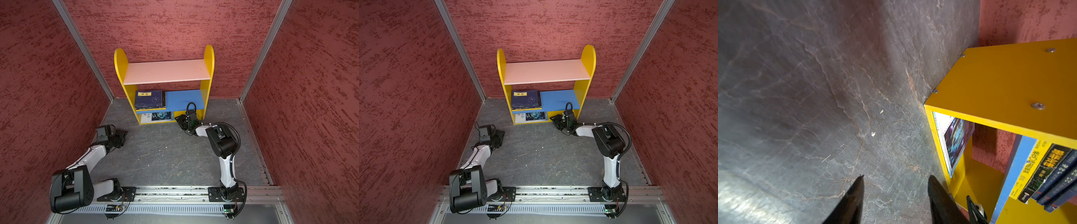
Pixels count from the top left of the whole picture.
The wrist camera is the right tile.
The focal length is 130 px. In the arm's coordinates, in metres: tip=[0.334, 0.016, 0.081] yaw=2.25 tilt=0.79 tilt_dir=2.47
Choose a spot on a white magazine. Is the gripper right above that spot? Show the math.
White magazine: at (955, 141)
Spot straight below the gripper: (850, 145)
Offset right in the picture ~ 0.283 m
Offset up in the picture ~ -0.104 m, after correcting for the viewing angle (in raw pixels, the point is above the landing spot)
Picture right, in the arm's axes = (cos(yaw), sin(yaw)) = (cos(2.25), sin(2.25)) = (-0.628, 0.778)
Picture up, in the arm's axes = (-sin(yaw), cos(yaw)) = (-0.778, -0.628)
Move = offset right * picture right + offset up * picture up = 0.283 * (-0.628, 0.778) + (-0.104) * (-0.778, -0.628) = (-0.097, 0.285) m
Goal = tip + move = (0.334, 0.016) + (-0.097, 0.285) = (0.237, 0.301) m
Distance to move = sqrt((-0.097)**2 + 0.285**2) = 0.301 m
Lined up (within 0.02 m)? 0.301 >= 0.02, so no
